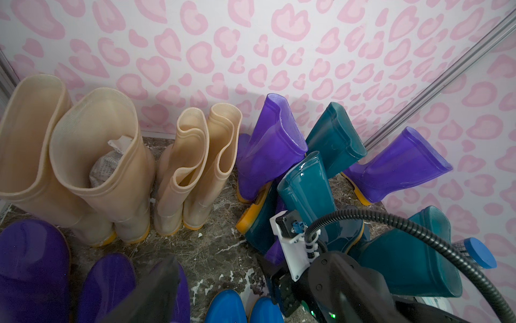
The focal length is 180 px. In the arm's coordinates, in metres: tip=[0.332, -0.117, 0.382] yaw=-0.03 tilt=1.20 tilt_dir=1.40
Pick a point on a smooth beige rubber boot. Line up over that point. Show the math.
Smooth beige rubber boot: at (101, 119)
Going straight down, the gripper lands at: (190, 307)
Gap right in the image ~ -0.191 m
Gap up in the image ~ 0.197 m
Image right, in the arm's axes = (cos(yaw), sin(yaw)) = (cos(-0.03), sin(-0.03)) = (1.000, -0.030)
Image up, in the arm's axes = (-sin(yaw), cos(yaw)) = (0.030, 1.000)
Move = gap right * image right + gap up * image up = -0.191 * (1.000, -0.030) + 0.197 * (0.030, 1.000) = (-0.185, 0.203) m
Goal = tip + move = (0.332, -0.117) + (-0.185, 0.203) = (0.147, 0.086) m
Distance to move = sqrt((-0.185)**2 + 0.203**2) = 0.275 m
Lined up to begin with (within 0.02 m)? 0.275 >= 0.02, so no
